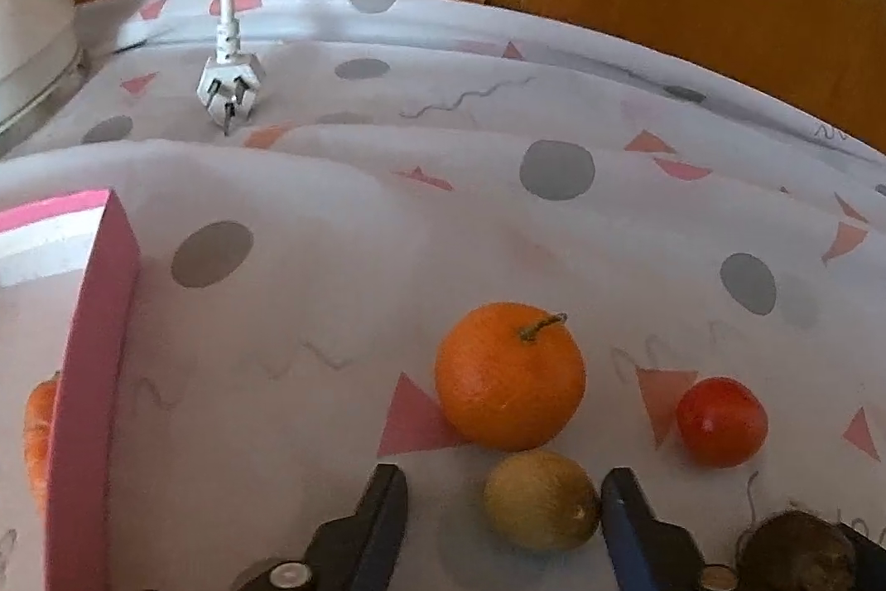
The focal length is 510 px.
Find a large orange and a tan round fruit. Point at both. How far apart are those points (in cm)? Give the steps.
Large orange: at (508, 366), depth ≈ 11.6 cm
Tan round fruit: at (540, 497), depth ≈ 11.0 cm
Difference in the image plane ≈ 3.0 cm
Depth difference = 11.6 - 11.0 = 0.6 cm
Distance = sqrt(difference in the image plane^2 + depth difference^2) = sqrt(3.0^2 + 0.6^2) = 3.1 cm
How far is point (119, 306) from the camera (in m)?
0.120
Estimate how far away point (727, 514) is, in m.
0.139
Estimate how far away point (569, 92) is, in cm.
25.3
